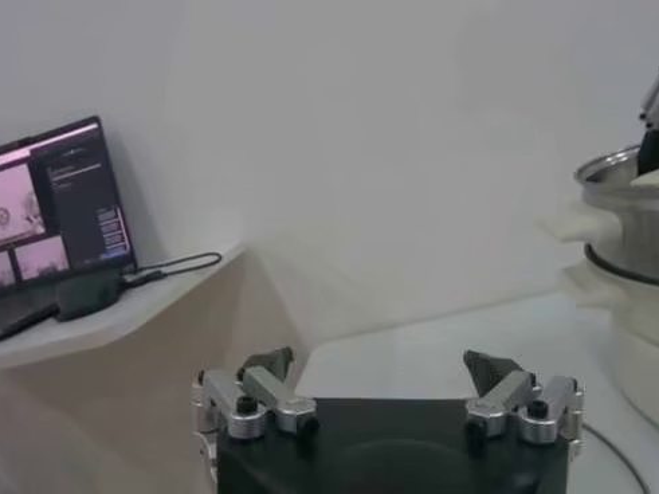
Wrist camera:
point 491,261 observed depth	667 mm
Euclidean point 35,446–point 491,261	962 mm
distant one of point 499,316, point 647,226	point 499,316
point 655,340 to point 490,109 straight line	400 mm
point 399,283 observed depth	707 mm
measured depth of point 655,340	326 mm
point 647,226–point 499,316 distance	359 mm
camera proximity point 490,109 vs point 35,446	point 490,109
